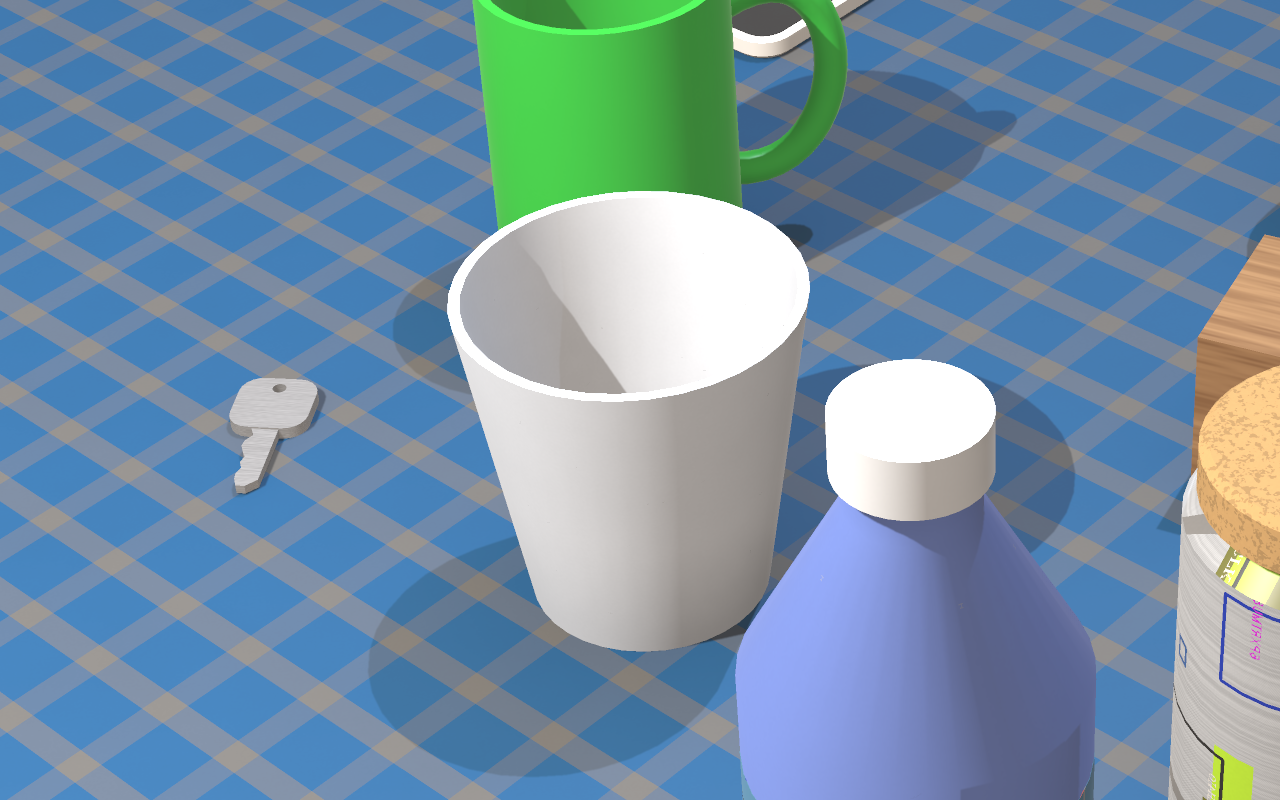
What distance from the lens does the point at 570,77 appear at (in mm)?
871

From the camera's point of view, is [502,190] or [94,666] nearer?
[94,666]

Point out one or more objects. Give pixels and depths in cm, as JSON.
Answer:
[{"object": "key", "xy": [269, 422], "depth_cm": 89.5}, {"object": "cup", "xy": [641, 471], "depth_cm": 76.4}]

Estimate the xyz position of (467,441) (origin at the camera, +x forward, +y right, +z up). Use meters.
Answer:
(0.888, -0.048, -0.012)

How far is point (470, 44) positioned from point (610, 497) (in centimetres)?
32.7

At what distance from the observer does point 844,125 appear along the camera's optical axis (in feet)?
3.30

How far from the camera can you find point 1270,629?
66.3cm

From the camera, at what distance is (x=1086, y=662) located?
23.12 inches

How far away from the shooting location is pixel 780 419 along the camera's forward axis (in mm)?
783

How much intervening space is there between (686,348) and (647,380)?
0.049 feet

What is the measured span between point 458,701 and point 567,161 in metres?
0.17

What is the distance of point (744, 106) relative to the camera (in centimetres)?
101.9

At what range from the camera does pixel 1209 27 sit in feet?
3.41

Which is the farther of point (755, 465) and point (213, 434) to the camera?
point (213, 434)

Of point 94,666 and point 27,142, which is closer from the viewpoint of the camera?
point 94,666

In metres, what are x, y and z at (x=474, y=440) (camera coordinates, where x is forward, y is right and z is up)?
(0.888, -0.046, -0.011)

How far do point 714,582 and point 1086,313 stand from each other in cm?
17.5

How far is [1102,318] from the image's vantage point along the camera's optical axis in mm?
914
